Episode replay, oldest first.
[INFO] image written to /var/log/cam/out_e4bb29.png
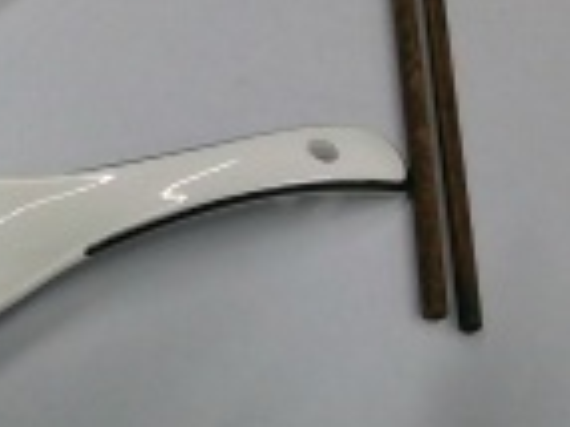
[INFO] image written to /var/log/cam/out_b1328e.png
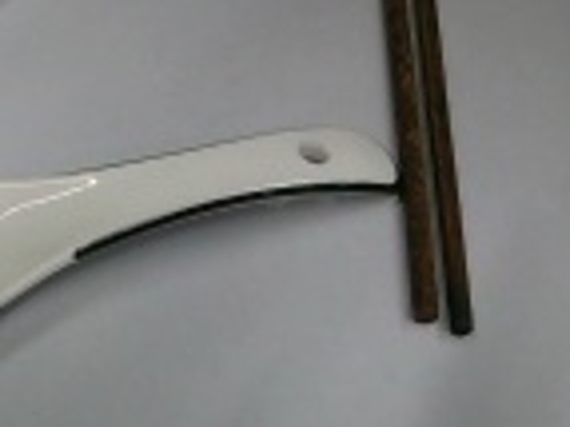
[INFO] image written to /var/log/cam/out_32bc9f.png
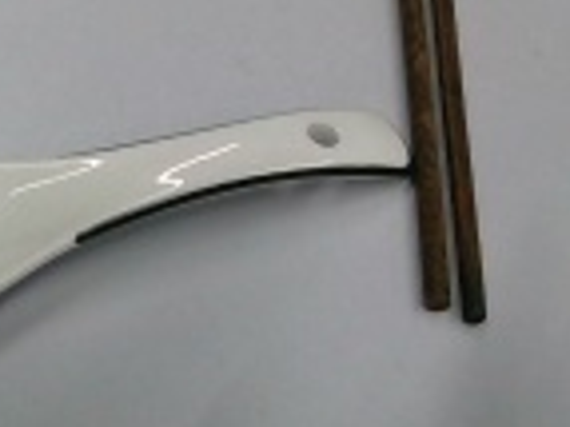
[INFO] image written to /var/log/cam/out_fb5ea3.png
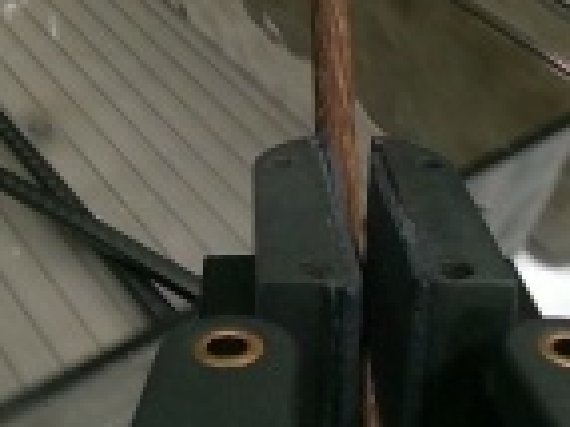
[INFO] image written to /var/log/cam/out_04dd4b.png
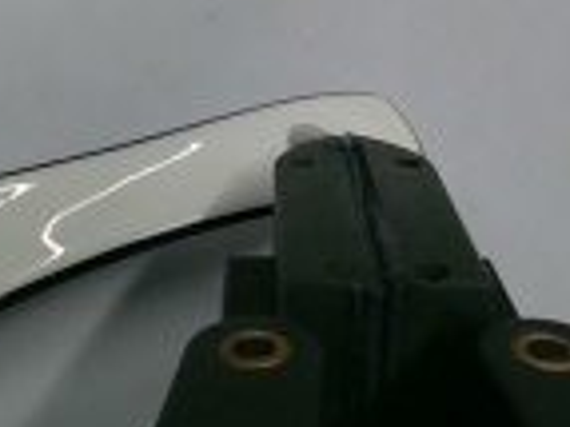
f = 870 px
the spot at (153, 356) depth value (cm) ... 11
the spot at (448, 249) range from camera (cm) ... 8
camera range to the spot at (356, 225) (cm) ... 8
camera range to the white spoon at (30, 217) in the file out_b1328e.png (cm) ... 16
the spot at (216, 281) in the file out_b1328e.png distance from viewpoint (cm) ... 17
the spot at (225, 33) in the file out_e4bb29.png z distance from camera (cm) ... 21
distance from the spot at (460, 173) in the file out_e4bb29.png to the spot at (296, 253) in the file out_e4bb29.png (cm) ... 4
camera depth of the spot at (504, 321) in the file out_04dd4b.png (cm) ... 7
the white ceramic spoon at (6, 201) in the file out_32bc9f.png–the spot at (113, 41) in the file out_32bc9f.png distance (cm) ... 6
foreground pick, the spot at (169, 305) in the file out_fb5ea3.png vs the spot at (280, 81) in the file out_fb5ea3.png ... spot at (169, 305) in the file out_fb5ea3.png
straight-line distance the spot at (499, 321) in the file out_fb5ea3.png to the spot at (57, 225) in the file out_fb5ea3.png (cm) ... 19
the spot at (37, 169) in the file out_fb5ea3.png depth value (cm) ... 26
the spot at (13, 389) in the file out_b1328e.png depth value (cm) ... 15
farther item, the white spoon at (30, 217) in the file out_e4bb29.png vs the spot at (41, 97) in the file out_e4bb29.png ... spot at (41, 97) in the file out_e4bb29.png
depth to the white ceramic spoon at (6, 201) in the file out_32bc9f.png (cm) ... 15
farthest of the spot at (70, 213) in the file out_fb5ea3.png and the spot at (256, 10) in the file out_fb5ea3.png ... spot at (256, 10) in the file out_fb5ea3.png
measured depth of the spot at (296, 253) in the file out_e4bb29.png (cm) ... 17
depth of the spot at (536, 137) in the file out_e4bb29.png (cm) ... 20
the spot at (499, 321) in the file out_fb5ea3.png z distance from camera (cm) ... 8
